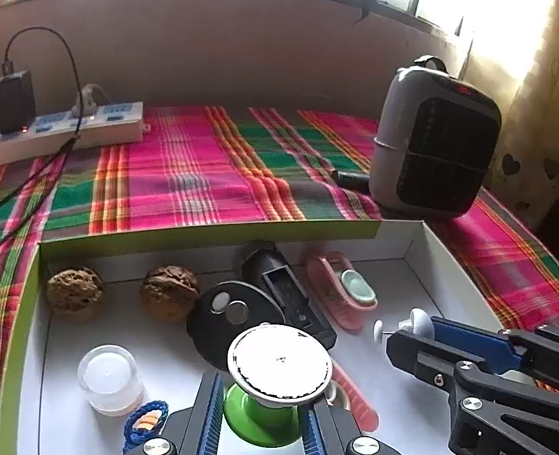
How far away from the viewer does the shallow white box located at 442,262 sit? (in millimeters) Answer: Approximately 204 millimeters
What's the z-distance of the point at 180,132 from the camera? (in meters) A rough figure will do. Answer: Approximately 0.37 meters
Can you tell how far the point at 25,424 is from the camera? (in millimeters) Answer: Approximately 90 millimeters
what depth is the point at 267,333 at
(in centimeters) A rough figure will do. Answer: Approximately 11 centimeters
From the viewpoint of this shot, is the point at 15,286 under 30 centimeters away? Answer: Yes
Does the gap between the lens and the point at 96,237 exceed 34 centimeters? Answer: No
